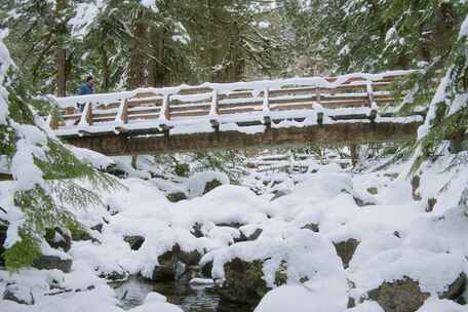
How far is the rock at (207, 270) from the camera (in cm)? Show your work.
Edge pixels: (209, 261), (209, 277)
Physical size ≈ 30.3 cm
Size in pixels = 277 - 261 = 16 px
Focal length ≈ 510 px
Depth = focal length * physical size / size in pixels = 510 * 30.3 / 16 = 965.8 cm
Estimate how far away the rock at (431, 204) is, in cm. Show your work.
Edge pixels: (433, 197), (429, 212)
Physical size ≈ 26.0 cm
Size in pixels = sqrt((433 - 429)^2 + (212 - 197)^2) = 16 px
Depth = focal length * physical size / size in pixels = 510 * 26.0 / 16 = 828.8 cm
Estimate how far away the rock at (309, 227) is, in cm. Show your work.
Edge pixels: (301, 227), (319, 230)
Physical size ≈ 36.4 cm
Size in pixels = sqrt((319 - 301)^2 + (230 - 227)^2) = 18 px
Depth = focal length * physical size / size in pixels = 510 * 36.4 / 18 = 1031.3 cm
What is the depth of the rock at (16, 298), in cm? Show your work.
Edge pixels: (4, 291), (34, 301)
Physical size ≈ 32.2 cm
Size in pixels = sqrt((34 - 4)^2 + (301 - 291)^2) = 32 px
Depth = focal length * physical size / size in pixels = 510 * 32.2 / 32 = 513.2 cm
